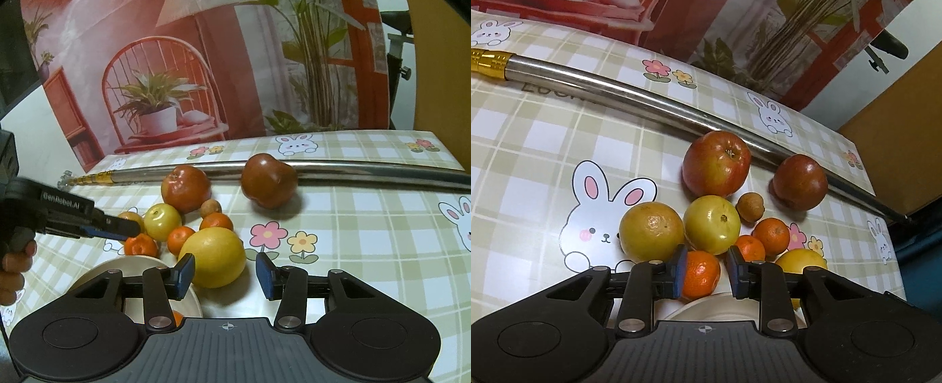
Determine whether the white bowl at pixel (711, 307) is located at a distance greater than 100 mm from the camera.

Yes

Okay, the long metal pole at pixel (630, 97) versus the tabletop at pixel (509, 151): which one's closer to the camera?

The tabletop

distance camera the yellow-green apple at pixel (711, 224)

183 mm

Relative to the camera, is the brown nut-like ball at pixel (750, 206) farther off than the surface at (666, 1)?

No

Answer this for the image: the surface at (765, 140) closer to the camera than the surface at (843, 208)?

Yes

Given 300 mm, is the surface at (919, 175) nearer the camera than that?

No

